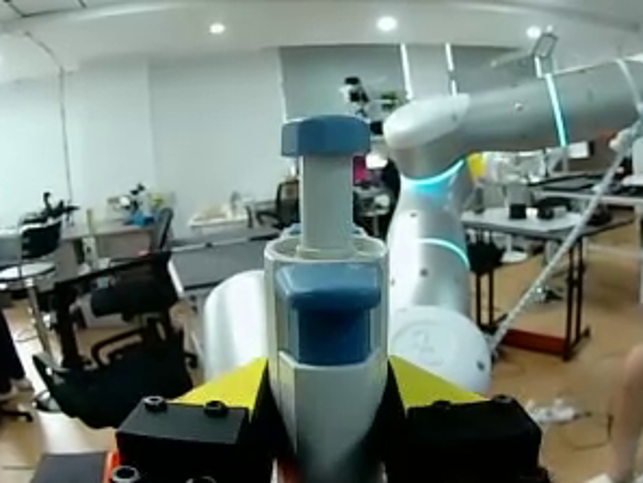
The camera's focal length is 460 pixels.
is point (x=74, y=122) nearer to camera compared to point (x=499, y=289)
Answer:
no
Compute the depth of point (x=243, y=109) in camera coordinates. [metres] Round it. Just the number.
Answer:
5.1
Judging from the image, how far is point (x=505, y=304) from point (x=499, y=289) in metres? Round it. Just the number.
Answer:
0.4
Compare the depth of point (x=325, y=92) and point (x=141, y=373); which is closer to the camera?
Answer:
point (x=141, y=373)
